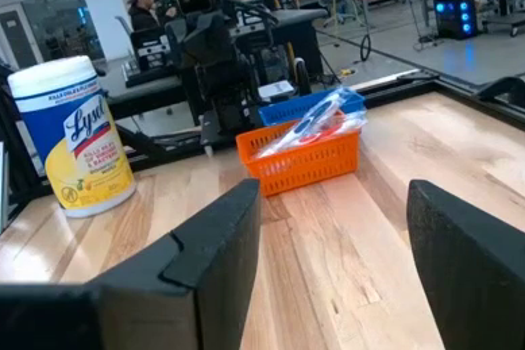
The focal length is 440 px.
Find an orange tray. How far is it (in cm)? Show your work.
Position in the image: (307, 165)
Edge pixels: (246, 166), (357, 139)
Size in the image = sqrt((357 - 246)**2 + (166 - 139)**2) = 114 px
Actual size ~ 13.6 cm
Distance from the camera = focal length * actual size / size in the image = 440 * 13.6 / 114 = 52.5 cm
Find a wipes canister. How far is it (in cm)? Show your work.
Position in the image: (57, 92)
Edge pixels: (45, 62), (103, 210)
Size in the image = sqrt((103 - 45)**2 + (210 - 62)**2) = 159 px
Actual size ~ 21.1 cm
Distance from the camera = focal length * actual size / size in the image = 440 * 21.1 / 159 = 58.4 cm
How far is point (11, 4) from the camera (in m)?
4.557
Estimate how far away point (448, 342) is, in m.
0.084
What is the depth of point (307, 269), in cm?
39.5
